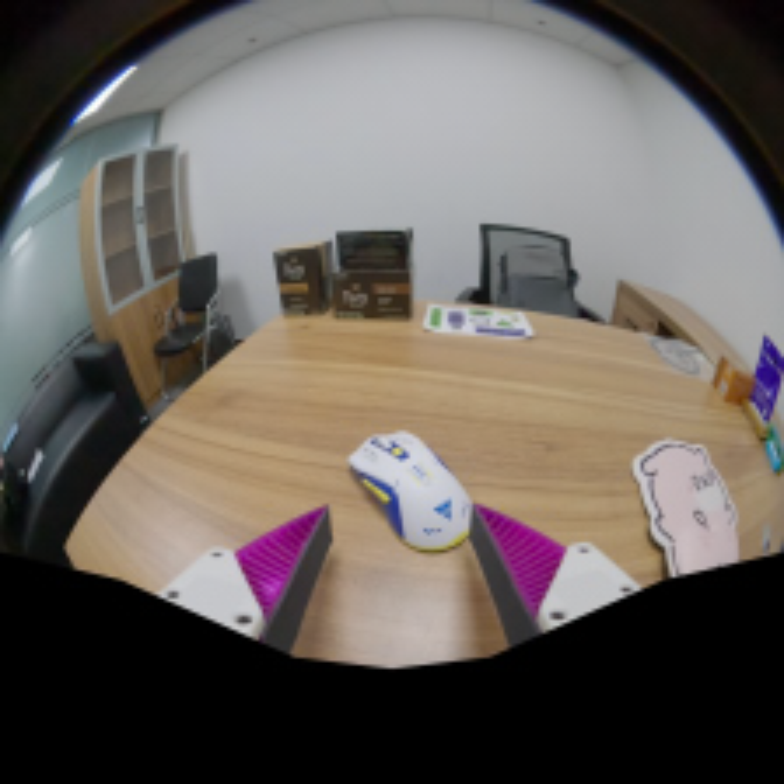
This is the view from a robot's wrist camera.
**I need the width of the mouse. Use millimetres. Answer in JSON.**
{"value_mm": 56}

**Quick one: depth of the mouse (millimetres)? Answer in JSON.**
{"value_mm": 208}

